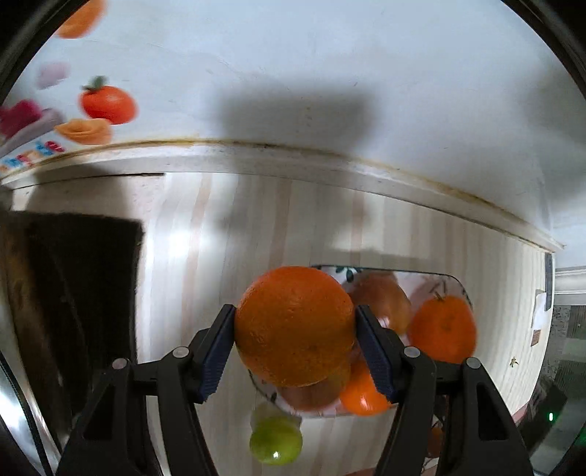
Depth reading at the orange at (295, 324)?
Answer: About 0.095 m.
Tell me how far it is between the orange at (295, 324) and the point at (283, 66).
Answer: About 0.141 m.
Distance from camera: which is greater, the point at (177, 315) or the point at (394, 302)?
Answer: The point at (177, 315).
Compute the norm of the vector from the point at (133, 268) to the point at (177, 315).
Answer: About 0.071 m.
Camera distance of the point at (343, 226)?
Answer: About 0.232 m.
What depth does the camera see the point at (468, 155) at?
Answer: About 0.146 m.
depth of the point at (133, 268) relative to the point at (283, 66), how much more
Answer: About 0.095 m.
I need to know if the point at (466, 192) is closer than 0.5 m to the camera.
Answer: Yep.
